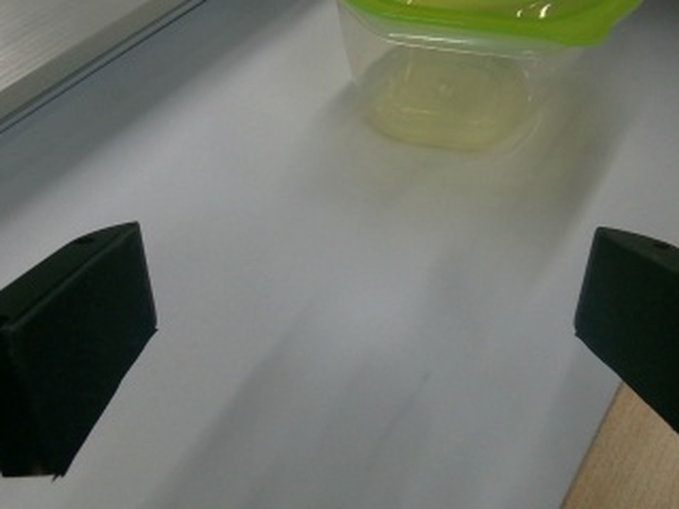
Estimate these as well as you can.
The camera sees the bowl located at (457, 73) at a depth of 0.21 m.
The segment joining the bowl located at (457, 73) and pixel (491, 244) has a length of 0.09 m.
Given pixel (32, 64) and pixel (491, 244), the farther one from the lens is pixel (32, 64).
